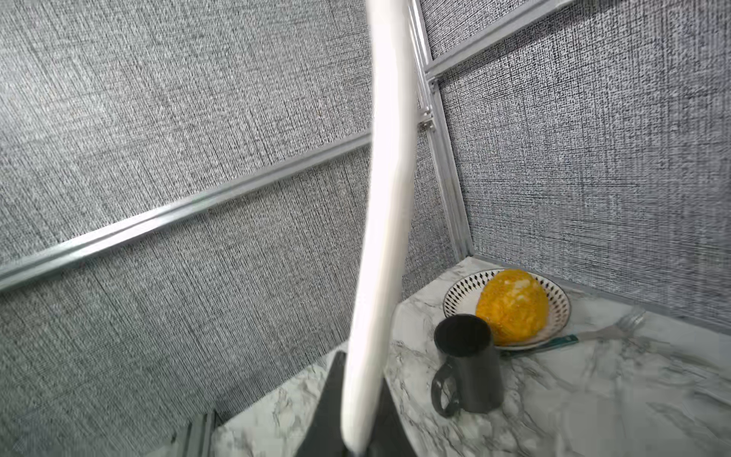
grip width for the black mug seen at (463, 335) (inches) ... 3.1
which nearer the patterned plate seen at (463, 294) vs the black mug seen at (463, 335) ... black mug
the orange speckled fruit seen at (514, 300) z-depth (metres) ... 0.428
